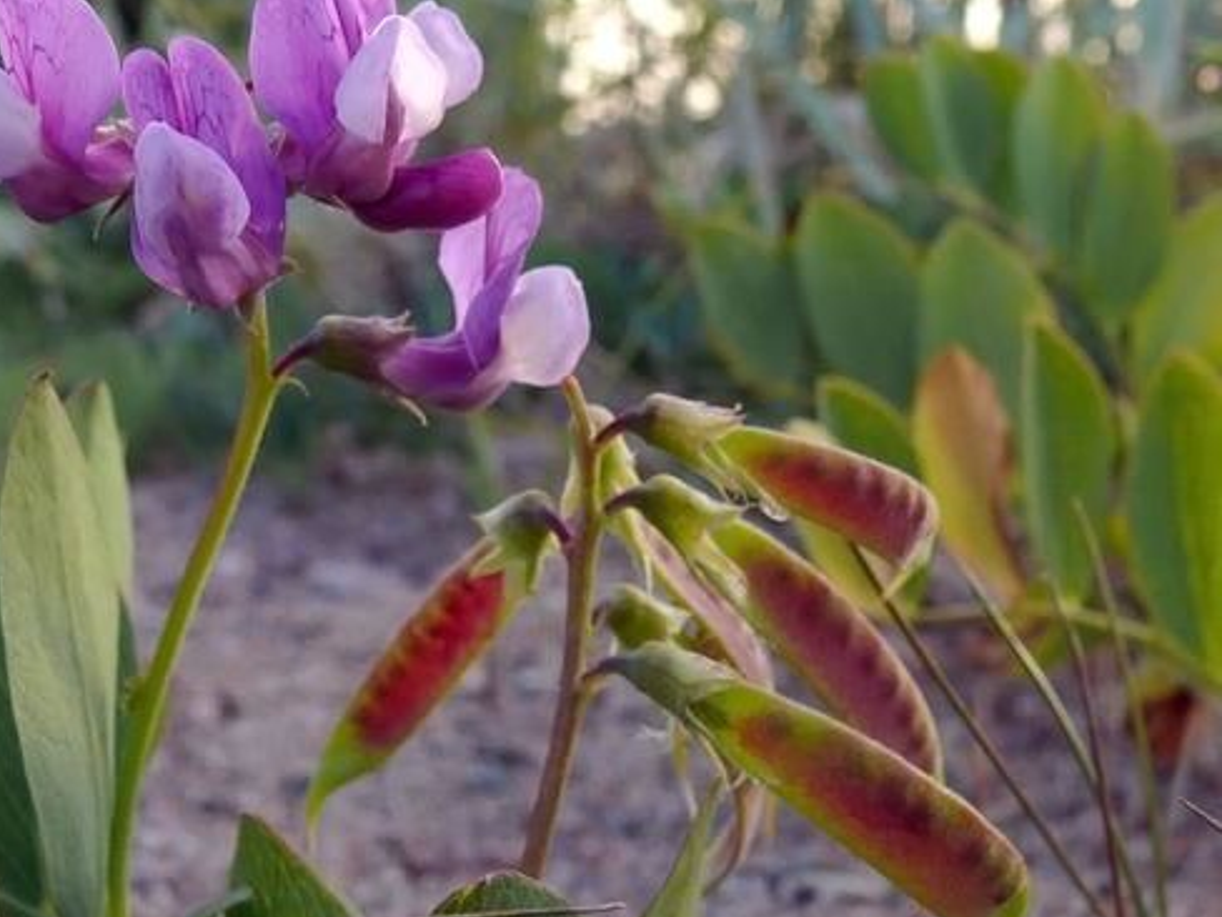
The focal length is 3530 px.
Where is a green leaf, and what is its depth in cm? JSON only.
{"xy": [61, 650], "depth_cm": 25.8}
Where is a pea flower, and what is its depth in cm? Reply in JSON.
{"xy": [482, 319], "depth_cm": 25.1}
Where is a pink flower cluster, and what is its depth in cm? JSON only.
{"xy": [254, 169], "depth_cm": 24.9}
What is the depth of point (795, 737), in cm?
24.7
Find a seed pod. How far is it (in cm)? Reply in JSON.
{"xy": [847, 790], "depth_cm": 24.7}
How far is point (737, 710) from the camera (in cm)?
24.9
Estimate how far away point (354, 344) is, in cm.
25.5
